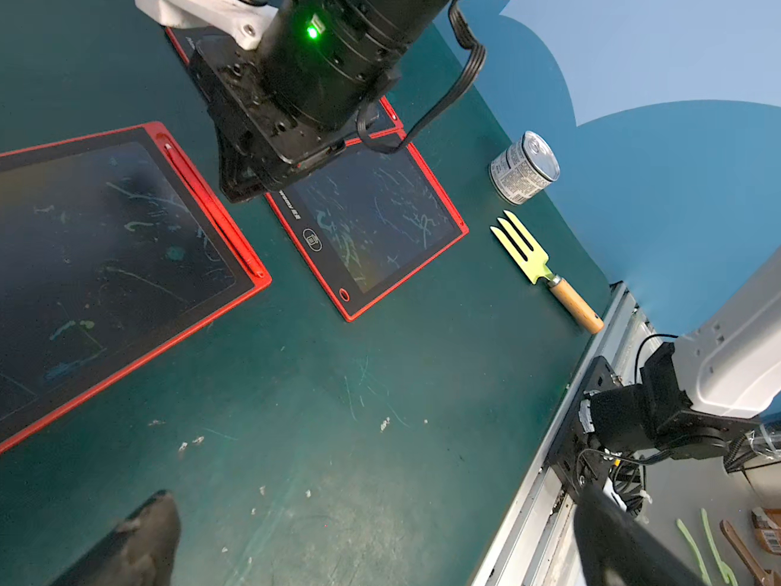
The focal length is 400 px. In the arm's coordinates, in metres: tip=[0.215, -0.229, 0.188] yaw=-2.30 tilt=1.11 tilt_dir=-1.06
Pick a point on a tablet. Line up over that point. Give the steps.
Tablet: at (10, 276)
Spot straight below the gripper: (204, 508)
Gap right in the image ≈ -0.122 m
Gap up in the image ≈ 0.100 m
Image right, in the arm's axes = (cos(yaw), sin(yaw)) = (cos(-2.30), sin(-2.30)) = (-0.666, -0.746)
Image up, in the arm's axes = (-sin(yaw), cos(yaw)) = (0.746, -0.666)
Move = gap right * image right + gap up * image up = -0.122 * (-0.666, -0.746) + 0.100 * (0.746, -0.666) = (0.156, 0.024) m
Goal = tip + move = (0.215, -0.229) + (0.156, 0.024) = (0.371, -0.205) m
Distance to move = sqrt(0.156^2 + 0.024^2) = 0.158 m
Already lined up (within 0.02 m)? 0.158 >= 0.02, so no
